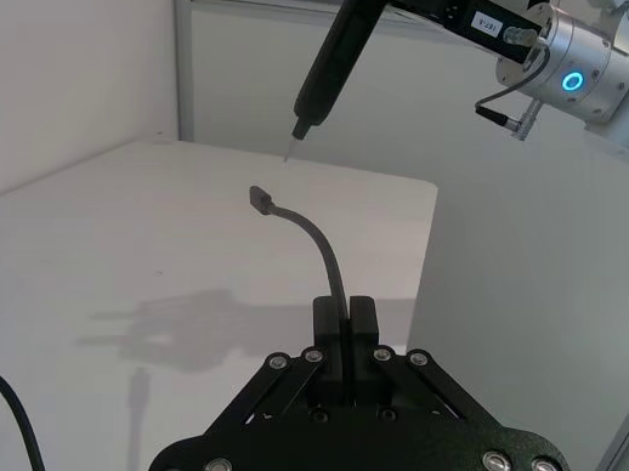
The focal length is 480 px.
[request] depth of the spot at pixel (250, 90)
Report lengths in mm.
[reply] 968 millimeters.
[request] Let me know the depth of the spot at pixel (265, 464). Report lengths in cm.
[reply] 10.1 centimeters.
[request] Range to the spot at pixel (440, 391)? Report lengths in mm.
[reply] 136 millimeters.
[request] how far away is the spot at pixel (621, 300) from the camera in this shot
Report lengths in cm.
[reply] 84.8 centimeters.
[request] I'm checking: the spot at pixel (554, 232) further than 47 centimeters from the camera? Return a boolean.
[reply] True
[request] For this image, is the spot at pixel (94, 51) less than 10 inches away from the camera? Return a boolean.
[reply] False
